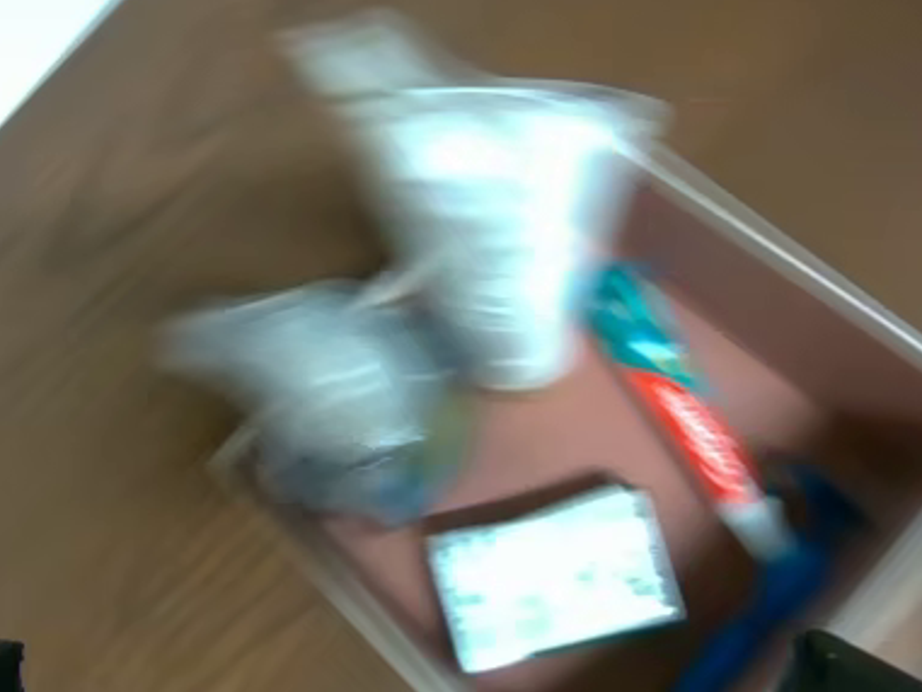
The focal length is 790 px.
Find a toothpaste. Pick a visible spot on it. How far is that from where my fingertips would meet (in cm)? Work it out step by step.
Where the fingertips would meet: pixel (378, 677), depth ≈ 9.5 cm
Toothpaste: pixel (630, 313), depth ≈ 35.0 cm
Ahead = object depth − fingertip depth = 35.0 − 9.5 = 25.5 cm
Right of the fingertips ≈ 11.0 cm
Down from the fingertips ≈ -7.2 cm
Total distance = √(ahead² + right² + down²) = √(25.5² + 11.0² + (-7.2)²) = 28.7 cm
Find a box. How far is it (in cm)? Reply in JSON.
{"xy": [840, 393], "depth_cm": 31.0}
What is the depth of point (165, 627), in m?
0.38
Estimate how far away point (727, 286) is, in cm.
31.4
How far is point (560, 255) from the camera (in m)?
0.23
